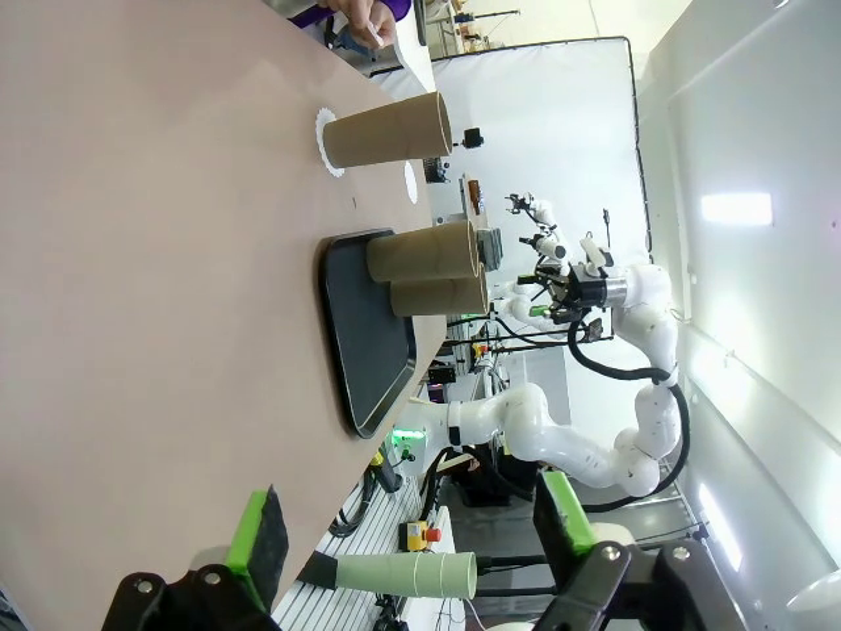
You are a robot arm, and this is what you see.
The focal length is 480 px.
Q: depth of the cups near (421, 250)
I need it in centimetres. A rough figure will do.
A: 67
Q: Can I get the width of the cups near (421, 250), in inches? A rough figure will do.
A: 3
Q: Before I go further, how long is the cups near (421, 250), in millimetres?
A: 161
